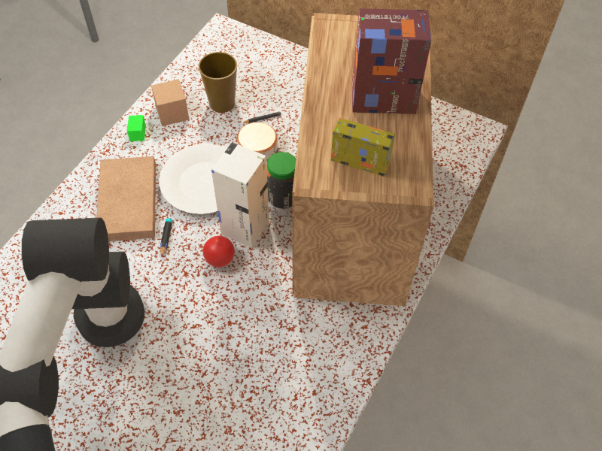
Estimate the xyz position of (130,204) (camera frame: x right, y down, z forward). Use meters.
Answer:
(-0.335, -0.042, 1.420)

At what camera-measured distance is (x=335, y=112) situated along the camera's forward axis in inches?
45.90

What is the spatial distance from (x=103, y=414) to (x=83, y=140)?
1.400 metres

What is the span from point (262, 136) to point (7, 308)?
0.598 metres

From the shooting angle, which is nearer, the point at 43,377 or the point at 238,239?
the point at 43,377

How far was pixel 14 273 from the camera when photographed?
1.363 metres

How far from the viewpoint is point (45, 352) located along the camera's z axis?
1030 millimetres

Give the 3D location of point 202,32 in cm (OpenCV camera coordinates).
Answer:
(-23.6, -46.3, 173.3)

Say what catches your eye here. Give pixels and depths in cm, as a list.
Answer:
- plate [191, 178]: 148.6 cm
- jar [281, 179]: 136.8 cm

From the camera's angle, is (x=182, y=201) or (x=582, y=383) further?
(x=582, y=383)

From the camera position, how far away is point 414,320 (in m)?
2.061

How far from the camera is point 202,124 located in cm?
157.3

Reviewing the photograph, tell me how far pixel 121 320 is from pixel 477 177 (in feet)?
2.521

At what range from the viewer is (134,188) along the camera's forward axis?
144.1cm

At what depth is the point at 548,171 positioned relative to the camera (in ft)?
7.757

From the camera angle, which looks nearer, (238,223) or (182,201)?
(238,223)

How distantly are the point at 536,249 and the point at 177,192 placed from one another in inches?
48.09

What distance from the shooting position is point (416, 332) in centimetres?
204.1
